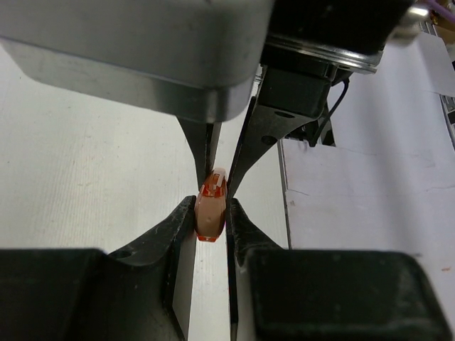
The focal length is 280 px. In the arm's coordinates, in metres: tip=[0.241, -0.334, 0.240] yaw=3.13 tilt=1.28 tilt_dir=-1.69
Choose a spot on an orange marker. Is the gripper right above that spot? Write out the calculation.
Orange marker: pixel (210, 202)
Going straight down, the gripper lands at: (156, 247)
Gap right in the image: about -0.007 m (measured parallel to the ground, though from here the point appears right of the landing spot)
Gap up in the image: about -0.005 m (measured parallel to the ground, though from here the point appears above the landing spot)
Image right, in the arm's axes = (cos(yaw), sin(yaw)) = (cos(3.13), sin(3.13)) = (-1.000, 0.012)
Image up, in the arm's axes = (-sin(yaw), cos(yaw)) = (-0.012, -1.000)
Move = gap right * image right + gap up * image up = -0.007 * (-1.000, 0.012) + (-0.005) * (-0.012, -1.000) = (0.007, 0.005) m
Target = tip + move = (0.241, -0.334) + (0.007, 0.005) = (0.248, -0.329) m
Distance to move = sqrt(0.007^2 + 0.005^2) = 0.009 m
Lined up (within 0.02 m)? 0.009 < 0.02, so yes
